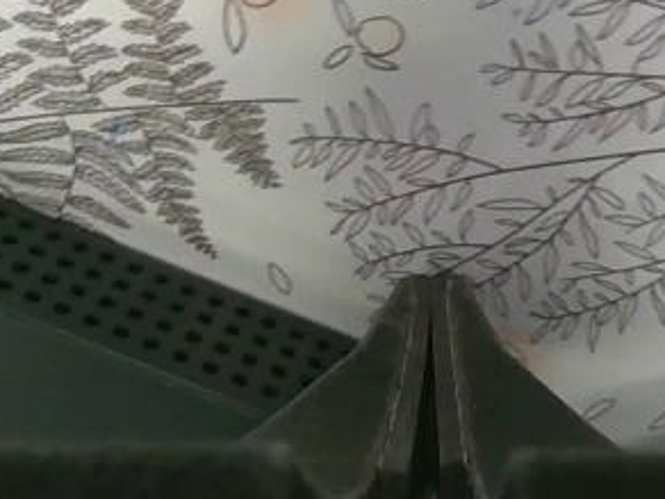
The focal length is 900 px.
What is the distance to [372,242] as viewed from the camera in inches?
5.91

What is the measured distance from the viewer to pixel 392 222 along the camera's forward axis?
147 mm

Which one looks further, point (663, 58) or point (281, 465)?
point (663, 58)

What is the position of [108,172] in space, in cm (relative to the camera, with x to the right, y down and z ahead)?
(-3.7, -1.3, 15.6)

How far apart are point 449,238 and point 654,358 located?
0.041 meters

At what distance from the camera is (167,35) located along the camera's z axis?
14.0 cm

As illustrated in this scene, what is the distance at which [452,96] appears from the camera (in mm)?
133

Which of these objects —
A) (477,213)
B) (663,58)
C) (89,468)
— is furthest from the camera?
(477,213)

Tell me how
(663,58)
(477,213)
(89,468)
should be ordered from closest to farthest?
(89,468) → (663,58) → (477,213)

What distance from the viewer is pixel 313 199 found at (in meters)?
0.149

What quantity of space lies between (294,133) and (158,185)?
2.7 centimetres

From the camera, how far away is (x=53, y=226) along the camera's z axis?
0.162 metres

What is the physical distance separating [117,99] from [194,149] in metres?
0.015

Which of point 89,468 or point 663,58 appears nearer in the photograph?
point 89,468

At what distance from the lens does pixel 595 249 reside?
14.0 centimetres

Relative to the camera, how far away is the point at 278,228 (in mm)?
153

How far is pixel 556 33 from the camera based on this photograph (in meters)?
0.124

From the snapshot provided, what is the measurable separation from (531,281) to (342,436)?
0.070 m

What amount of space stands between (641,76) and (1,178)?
10.9 cm

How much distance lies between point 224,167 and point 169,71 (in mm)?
18

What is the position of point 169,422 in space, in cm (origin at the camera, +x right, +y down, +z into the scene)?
(-2.5, 2.7, 14.7)

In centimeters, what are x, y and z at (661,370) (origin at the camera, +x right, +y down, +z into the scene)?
(5.6, 2.1, 14.9)

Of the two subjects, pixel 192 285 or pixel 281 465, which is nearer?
pixel 281 465
